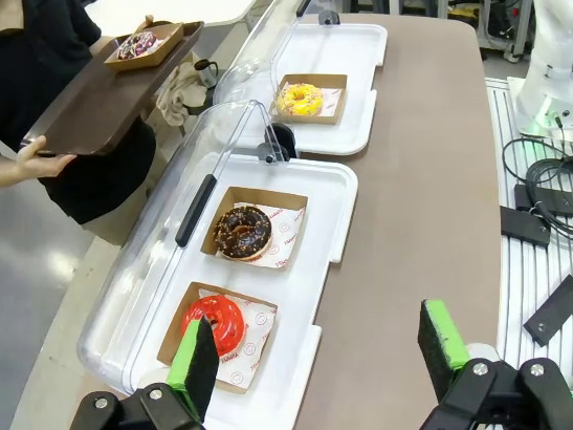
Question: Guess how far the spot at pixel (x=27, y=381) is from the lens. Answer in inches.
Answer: 54.1 in

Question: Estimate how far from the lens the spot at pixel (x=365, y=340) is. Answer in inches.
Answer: 19.3 in

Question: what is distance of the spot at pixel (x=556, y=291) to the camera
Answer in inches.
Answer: 22.8 in

